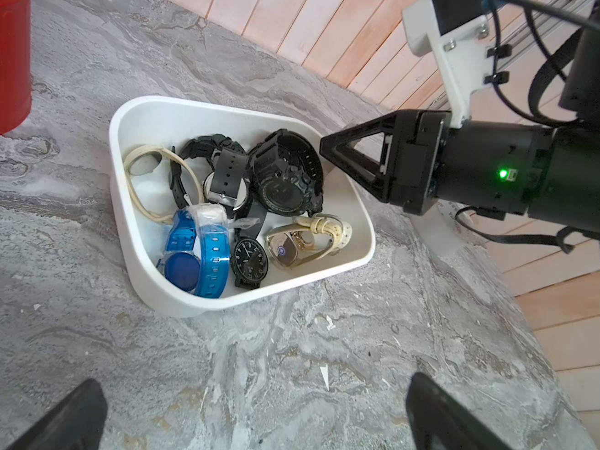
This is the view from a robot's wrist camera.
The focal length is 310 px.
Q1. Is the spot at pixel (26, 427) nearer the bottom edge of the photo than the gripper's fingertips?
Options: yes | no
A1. yes

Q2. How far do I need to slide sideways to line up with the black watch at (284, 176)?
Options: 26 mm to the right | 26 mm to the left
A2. 26 mm to the right

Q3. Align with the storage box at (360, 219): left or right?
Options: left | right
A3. right

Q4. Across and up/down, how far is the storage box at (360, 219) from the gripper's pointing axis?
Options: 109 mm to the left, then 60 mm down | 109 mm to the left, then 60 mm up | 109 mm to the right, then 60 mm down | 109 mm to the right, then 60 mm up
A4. 109 mm to the right, then 60 mm down

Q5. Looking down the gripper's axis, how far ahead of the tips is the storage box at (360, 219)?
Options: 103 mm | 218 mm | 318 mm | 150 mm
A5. 218 mm

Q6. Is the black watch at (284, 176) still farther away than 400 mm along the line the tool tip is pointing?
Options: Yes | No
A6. No

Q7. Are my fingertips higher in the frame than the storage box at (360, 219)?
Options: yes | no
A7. no

